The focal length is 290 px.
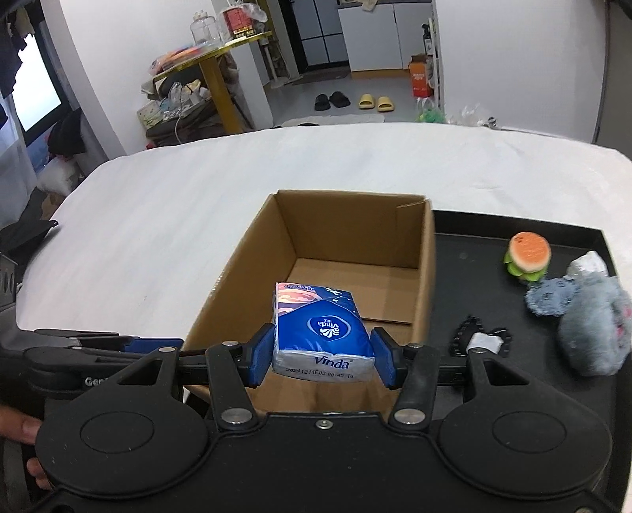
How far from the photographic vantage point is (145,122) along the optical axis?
1300 millimetres

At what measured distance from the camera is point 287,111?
6.679 ft

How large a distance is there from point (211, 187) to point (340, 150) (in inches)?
10.47

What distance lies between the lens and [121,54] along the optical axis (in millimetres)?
987

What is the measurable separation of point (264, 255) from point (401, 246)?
0.434 ft

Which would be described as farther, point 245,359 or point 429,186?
point 429,186

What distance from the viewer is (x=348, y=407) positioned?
22.1 centimetres

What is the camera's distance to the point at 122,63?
1023 millimetres

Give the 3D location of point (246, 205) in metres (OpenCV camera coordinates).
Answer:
(-0.131, -0.095, 0.480)

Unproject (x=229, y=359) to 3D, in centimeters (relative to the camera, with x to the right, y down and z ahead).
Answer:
(-2.9, 3.0, 8.5)

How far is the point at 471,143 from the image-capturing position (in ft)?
1.568

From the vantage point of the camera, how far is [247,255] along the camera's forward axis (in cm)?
25.1

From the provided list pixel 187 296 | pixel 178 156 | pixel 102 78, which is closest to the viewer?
pixel 187 296

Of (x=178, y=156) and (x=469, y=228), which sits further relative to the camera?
(x=178, y=156)

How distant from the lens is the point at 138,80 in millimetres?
1164

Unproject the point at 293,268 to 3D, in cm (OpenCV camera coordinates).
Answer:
(-3.6, 0.8, 33.6)

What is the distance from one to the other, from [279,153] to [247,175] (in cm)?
8.6

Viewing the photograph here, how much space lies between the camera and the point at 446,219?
32.0cm

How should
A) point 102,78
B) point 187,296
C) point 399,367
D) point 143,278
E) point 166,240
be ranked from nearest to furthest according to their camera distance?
point 399,367, point 187,296, point 143,278, point 166,240, point 102,78

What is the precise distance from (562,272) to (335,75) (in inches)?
111.79

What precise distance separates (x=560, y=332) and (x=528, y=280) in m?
0.068

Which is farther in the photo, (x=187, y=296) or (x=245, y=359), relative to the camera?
(x=187, y=296)

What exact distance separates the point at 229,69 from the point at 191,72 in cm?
24.0
